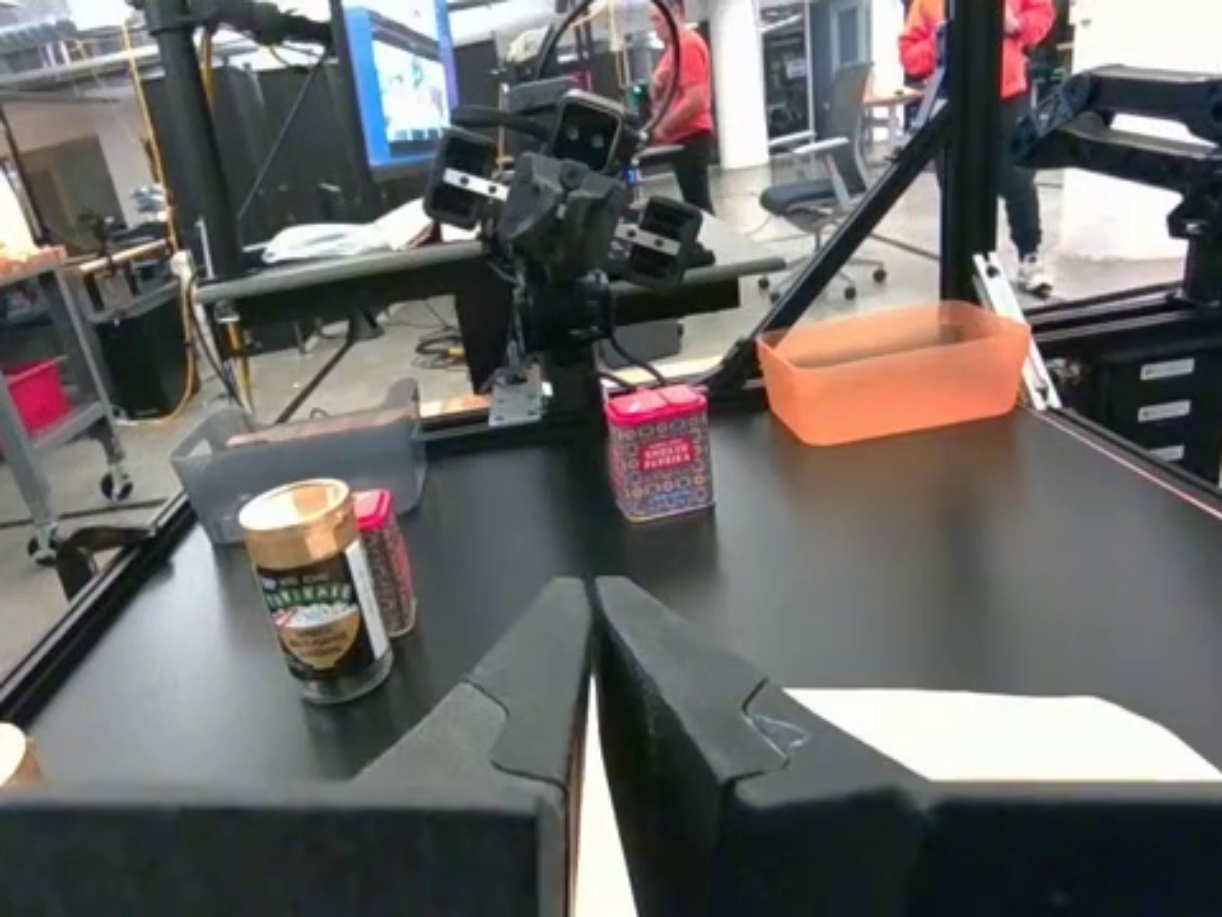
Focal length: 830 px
Input: Judging by depth from the camera, is the orange tray located at 899,370 closer or farther than the small spice jar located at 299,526? Format: JSON
Output: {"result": "farther"}
Input: The small red tin located at 655,419 doesn't move. Which way, right or left, does the orange tray located at 899,370 need to travel in the image to reach it? Format: JSON
Output: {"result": "left"}
Input: The small spice jar: which way does the orange tray located at 899,370 have to move to get there, right or left? Format: JSON
Output: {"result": "left"}
